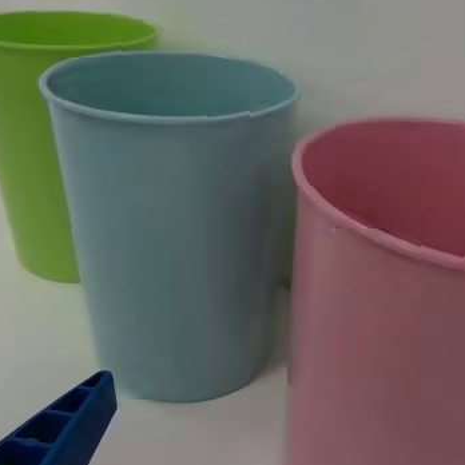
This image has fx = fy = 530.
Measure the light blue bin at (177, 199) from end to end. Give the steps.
True span ≈ 26.4 cm
Edge pixels: (169, 54), (169, 400)
Span in pixels = 400 − 54 = 346 px
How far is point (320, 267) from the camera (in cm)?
22.2
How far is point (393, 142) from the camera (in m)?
0.310
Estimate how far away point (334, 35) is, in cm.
38.9
